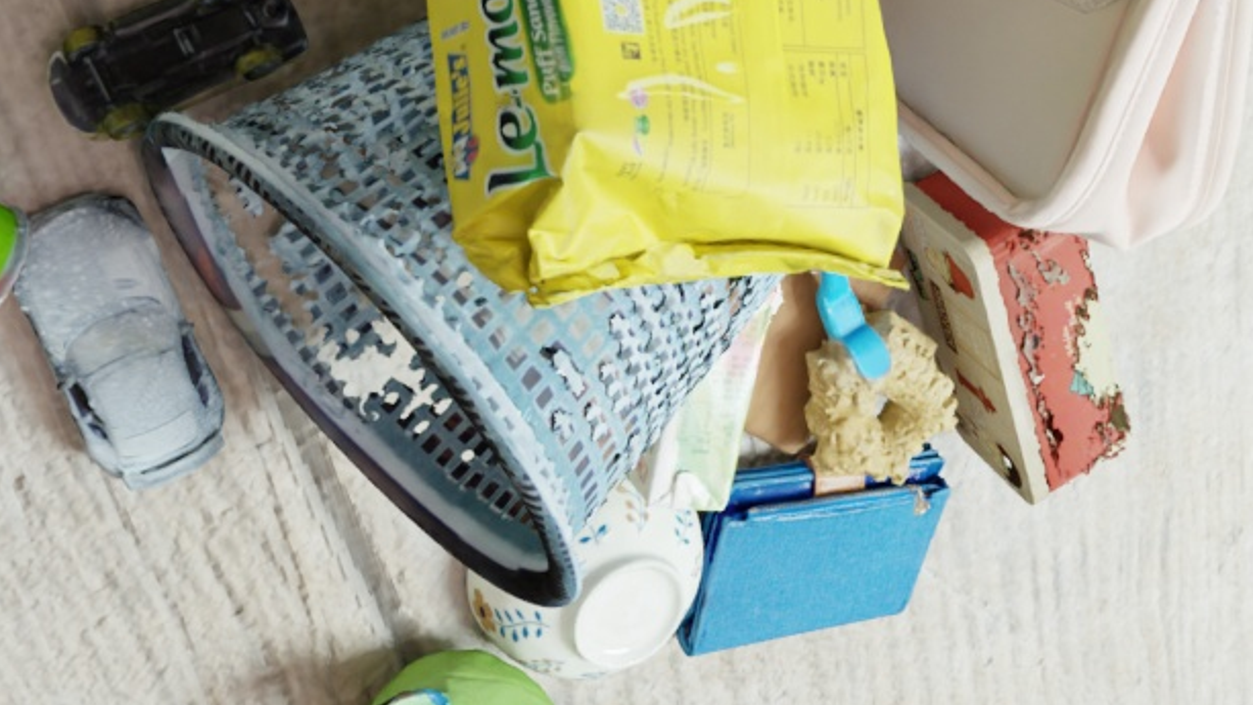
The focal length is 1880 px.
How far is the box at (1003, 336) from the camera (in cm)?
93.5
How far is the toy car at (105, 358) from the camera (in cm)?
72.0
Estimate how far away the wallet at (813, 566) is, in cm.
94.9
